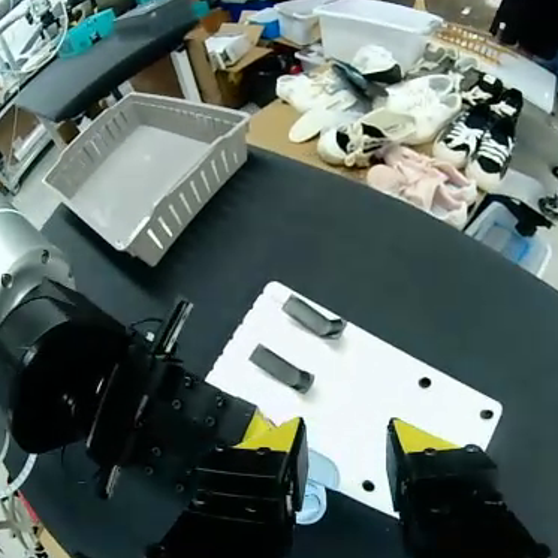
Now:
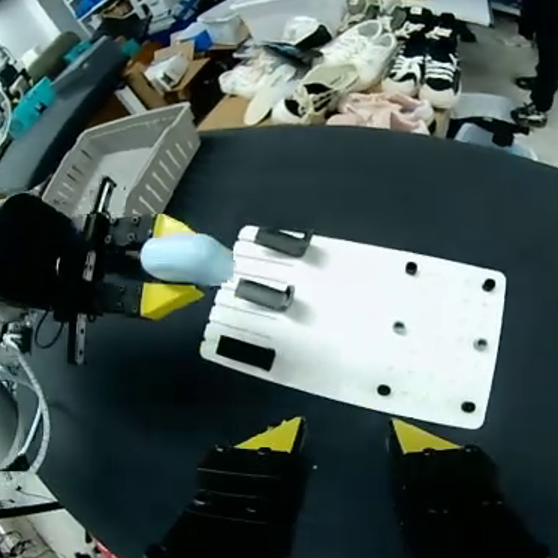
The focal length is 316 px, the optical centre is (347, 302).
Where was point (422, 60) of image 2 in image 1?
[481, 135]
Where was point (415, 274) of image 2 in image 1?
[426, 388]
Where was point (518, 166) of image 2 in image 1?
[546, 297]
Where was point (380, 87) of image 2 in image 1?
[432, 148]
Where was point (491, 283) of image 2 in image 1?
[489, 413]
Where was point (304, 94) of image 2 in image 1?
[358, 133]
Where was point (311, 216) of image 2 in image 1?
[343, 293]
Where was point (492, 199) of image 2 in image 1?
[514, 327]
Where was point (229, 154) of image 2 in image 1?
[271, 183]
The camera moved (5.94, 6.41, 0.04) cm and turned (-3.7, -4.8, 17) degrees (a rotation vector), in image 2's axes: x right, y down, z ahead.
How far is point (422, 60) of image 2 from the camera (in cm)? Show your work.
Match in image 1: (481, 135)
Lens distortion: too large to triangulate
Depth: about 64.9 cm
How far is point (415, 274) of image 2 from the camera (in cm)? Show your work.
Match in image 1: (426, 388)
Lens distortion: small
Without the rotation = (426, 388) rotated by (3.7, 4.8, -17) degrees = (472, 338)
Parallax in y = 338 - 274 = 64 px
Pixels from centre = 338 - 302 = 36 px
Depth = (focal length * move down - pixels from centre * move ahead) / parallax = (316 * 6.41 - 36 * 0.04) / 64 = (2025.56 - 1.44) / 64 = 2024.12 / 64 = 31.6 cm
